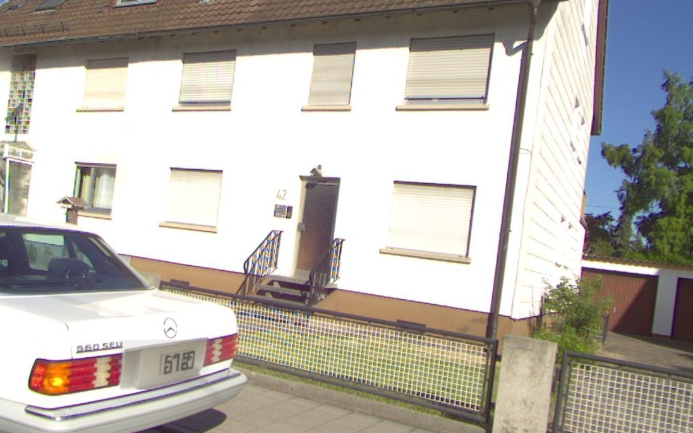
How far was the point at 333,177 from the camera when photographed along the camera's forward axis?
12.9 metres

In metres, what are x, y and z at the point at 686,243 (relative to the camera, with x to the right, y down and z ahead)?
(18.42, 1.56, 37.27)

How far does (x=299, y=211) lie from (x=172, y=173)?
3582mm

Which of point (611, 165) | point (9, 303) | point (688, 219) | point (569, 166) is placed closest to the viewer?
point (9, 303)

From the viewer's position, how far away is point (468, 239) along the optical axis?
1174cm

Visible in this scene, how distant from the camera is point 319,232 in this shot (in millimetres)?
13038

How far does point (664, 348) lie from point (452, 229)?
1188cm

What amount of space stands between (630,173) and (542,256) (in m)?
33.7

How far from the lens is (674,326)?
77.0 ft

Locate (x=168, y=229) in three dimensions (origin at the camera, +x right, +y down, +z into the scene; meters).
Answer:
(-4.24, 0.30, 14.44)

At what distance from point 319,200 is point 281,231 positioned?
3.38 ft

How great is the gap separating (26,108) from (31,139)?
944mm

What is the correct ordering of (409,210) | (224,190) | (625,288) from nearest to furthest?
(409,210), (224,190), (625,288)

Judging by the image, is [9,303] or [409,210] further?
[409,210]

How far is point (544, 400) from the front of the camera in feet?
17.2

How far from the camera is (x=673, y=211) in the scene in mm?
37767

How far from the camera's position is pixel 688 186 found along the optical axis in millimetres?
36413

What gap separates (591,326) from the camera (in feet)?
40.0

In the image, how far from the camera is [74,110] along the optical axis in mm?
16089

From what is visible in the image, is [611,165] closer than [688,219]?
No

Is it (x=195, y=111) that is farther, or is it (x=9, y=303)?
(x=195, y=111)

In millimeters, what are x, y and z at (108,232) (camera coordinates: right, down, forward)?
(-6052, 386, 15224)

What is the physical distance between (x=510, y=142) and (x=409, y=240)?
8.00 ft
